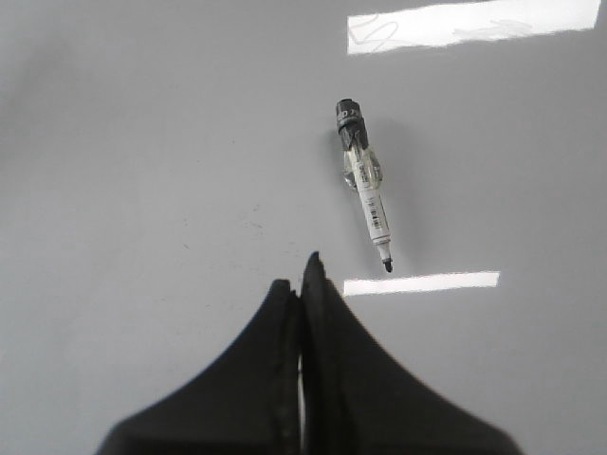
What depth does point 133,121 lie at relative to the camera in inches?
15.49

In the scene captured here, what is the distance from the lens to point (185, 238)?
0.369 meters

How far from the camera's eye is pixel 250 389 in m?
0.070

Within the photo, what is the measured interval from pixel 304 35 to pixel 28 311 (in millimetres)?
317

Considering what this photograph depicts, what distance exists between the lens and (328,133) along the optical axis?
1.273 feet

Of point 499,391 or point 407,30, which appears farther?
point 407,30

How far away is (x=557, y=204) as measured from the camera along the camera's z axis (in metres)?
0.369

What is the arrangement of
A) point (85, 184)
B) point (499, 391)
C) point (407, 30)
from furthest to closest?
point (407, 30) → point (85, 184) → point (499, 391)

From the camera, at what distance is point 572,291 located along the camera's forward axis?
353 millimetres

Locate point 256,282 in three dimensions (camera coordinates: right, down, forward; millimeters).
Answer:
(-37, 58, 359)

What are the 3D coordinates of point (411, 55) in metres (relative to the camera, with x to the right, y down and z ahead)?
(0.092, -0.131, 0.404)

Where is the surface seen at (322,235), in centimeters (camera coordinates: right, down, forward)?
(1.5, 2.3, 36.7)

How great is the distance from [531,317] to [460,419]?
1.068 feet

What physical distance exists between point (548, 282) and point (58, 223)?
1.259 ft

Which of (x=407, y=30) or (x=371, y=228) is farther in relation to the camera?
(x=407, y=30)

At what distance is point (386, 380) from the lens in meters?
0.075

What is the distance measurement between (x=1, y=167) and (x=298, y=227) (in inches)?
9.82

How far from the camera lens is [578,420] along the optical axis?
1.089 ft

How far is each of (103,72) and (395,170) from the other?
26.4cm

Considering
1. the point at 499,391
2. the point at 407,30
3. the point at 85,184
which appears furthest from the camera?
the point at 407,30

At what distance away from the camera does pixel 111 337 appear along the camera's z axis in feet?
1.155

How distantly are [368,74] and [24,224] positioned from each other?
12.10 inches

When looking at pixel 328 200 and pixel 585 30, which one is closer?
pixel 328 200
